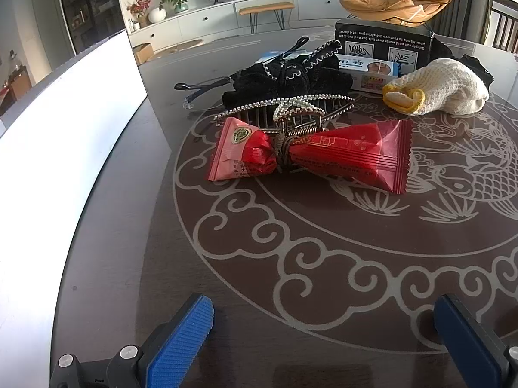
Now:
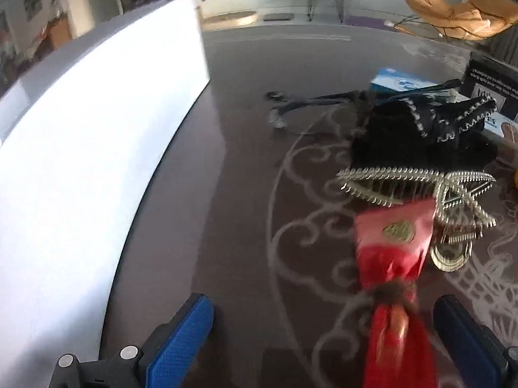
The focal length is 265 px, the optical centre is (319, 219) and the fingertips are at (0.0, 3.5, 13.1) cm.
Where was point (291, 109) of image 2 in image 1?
[199, 94]
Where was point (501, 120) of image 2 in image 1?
[368, 62]
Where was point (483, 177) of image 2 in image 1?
[334, 97]
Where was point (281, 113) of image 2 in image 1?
[190, 100]
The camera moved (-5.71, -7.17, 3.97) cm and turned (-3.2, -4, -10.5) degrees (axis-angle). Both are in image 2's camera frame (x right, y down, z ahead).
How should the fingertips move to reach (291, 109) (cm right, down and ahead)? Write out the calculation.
In image 1: (199, 94)
Lens distortion: too large to triangulate
Depth by eye ≈ 17.5 cm
Right of the camera ≈ -2.0 cm
Down from the camera ≈ -7.8 cm
Offset = (right, down, depth) - fingertips = (-2.0, -7.8, 17.5) - (0.0, 3.5, 13.1) = (-2.0, -11.3, 4.4) cm
Between the fingers? no
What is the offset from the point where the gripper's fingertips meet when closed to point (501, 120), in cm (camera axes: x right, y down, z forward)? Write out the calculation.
In image 1: (368, 62)
Lens distortion: too large to triangulate
Depth by eye ≈ 16.9 cm
Right of the camera ≈ 14.9 cm
Down from the camera ≈ -8.1 cm
Offset = (right, down, depth) - fingertips = (14.9, -8.1, 16.9) - (0.0, 3.5, 13.1) = (14.9, -11.6, 3.8) cm
Between the fingers? no
